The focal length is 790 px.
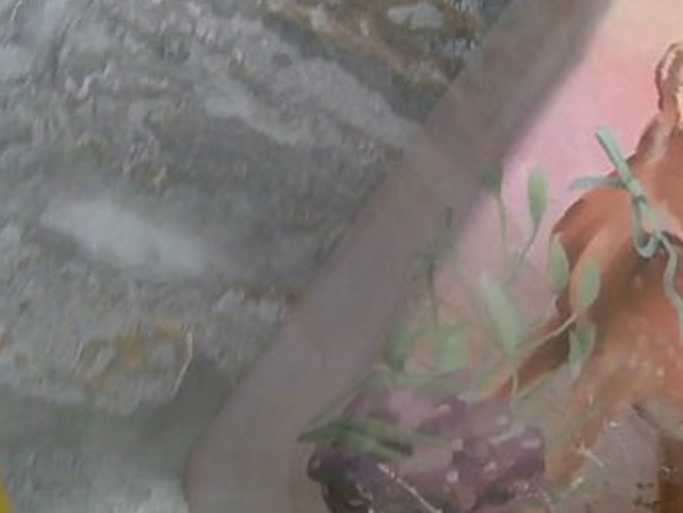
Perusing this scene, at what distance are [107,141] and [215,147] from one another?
0.076 ft

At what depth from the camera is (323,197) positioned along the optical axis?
181mm

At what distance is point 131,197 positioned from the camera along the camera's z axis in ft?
0.540

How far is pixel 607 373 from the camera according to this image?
0.096 meters

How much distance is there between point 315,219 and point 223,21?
0.052 metres

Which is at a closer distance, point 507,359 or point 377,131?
point 507,359

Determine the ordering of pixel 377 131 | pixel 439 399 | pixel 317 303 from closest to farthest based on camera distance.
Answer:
pixel 439 399 → pixel 317 303 → pixel 377 131

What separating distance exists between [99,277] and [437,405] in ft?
0.301

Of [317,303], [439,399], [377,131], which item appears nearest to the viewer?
[439,399]

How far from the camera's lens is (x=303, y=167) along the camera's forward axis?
0.182 meters

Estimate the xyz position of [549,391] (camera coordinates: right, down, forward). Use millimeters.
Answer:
(25, 16, 93)

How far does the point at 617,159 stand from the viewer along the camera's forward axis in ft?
0.342

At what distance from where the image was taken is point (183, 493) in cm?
15.4

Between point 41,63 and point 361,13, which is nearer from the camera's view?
point 41,63

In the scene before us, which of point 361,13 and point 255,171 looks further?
point 361,13

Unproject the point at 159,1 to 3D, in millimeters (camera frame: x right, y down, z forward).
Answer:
(-42, -59, 178)

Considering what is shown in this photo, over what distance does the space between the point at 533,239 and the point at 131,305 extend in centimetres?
9.1

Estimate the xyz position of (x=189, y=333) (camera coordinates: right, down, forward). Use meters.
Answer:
(-0.031, 0.016, 0.162)

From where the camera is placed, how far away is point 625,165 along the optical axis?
10.4cm

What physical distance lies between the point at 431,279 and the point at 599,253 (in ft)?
0.077

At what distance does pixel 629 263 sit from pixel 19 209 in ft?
0.378

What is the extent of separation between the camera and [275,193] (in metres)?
0.177

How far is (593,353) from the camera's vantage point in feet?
0.315
